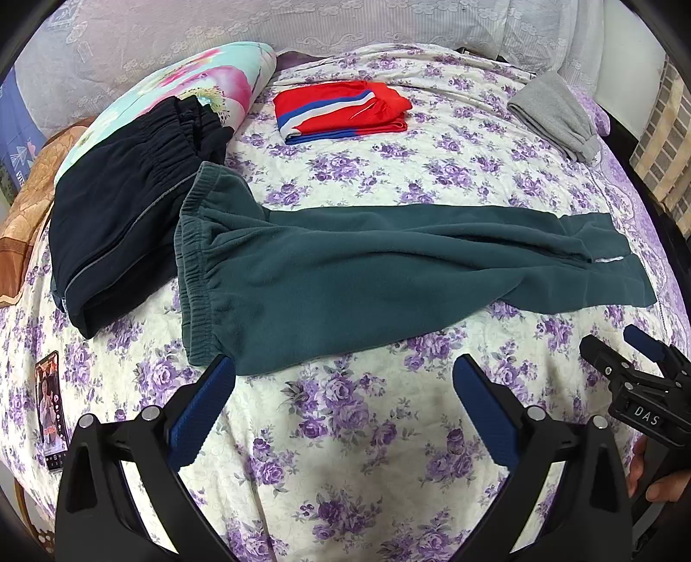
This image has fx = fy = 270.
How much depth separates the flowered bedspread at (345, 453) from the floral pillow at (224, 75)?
~141mm
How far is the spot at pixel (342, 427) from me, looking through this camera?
~180mm
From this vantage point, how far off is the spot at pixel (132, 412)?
~163mm
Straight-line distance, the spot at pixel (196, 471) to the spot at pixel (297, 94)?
~581mm
